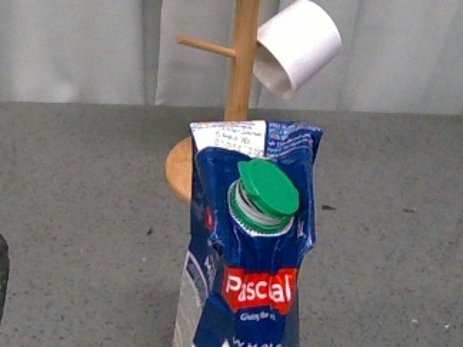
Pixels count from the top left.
* **claw tip to the small white cup seen at (297, 40) distance:** 427mm.
